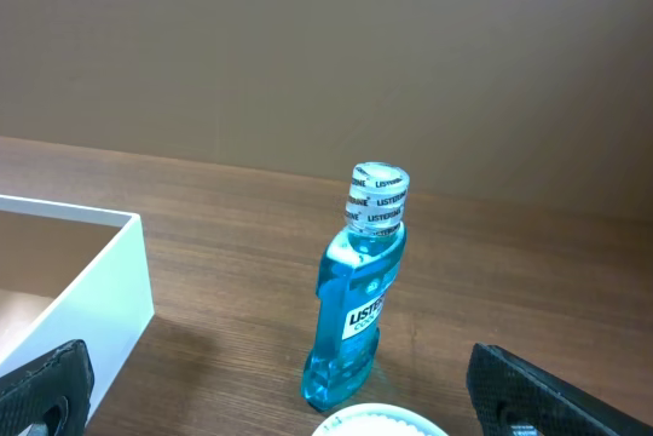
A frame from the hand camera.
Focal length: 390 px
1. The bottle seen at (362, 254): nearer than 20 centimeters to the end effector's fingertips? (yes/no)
Yes
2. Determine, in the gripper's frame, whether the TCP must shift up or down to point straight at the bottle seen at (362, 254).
Down
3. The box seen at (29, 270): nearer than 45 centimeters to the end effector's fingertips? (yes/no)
Yes
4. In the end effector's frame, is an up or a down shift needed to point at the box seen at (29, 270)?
Down
